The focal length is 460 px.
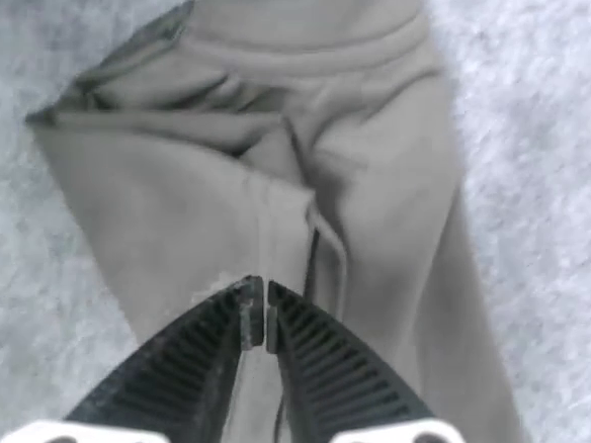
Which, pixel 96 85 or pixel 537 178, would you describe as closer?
pixel 96 85

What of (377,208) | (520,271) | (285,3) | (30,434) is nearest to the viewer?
(30,434)

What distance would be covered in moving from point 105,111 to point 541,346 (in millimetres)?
194

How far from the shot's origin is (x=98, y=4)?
0.144 metres

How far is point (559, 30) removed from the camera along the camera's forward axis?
156 mm

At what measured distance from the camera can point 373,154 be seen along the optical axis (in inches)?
5.97

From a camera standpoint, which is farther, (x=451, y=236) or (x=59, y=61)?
(x=451, y=236)

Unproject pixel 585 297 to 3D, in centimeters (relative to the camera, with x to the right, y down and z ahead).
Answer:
(12.0, 3.2, 19.0)

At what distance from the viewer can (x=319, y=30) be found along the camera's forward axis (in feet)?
0.456

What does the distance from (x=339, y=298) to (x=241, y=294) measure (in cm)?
5.7

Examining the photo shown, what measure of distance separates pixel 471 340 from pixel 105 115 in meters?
0.157

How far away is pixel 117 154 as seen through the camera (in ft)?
0.482

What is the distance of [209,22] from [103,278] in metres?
0.099

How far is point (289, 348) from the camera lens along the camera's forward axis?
0.343 feet

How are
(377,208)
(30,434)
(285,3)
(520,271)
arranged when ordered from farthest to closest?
(520,271) → (377,208) → (285,3) → (30,434)

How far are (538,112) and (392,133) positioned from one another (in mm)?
58

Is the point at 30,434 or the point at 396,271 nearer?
the point at 30,434

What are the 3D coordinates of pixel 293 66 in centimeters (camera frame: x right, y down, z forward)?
(0.0, -4.8, 14.2)

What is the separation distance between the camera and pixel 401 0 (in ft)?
0.467

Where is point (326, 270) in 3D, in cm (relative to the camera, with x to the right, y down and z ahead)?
(1.1, 1.8, 16.8)

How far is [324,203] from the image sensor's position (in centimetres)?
15.8

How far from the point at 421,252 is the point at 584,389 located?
4.45 inches

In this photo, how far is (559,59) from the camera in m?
0.159
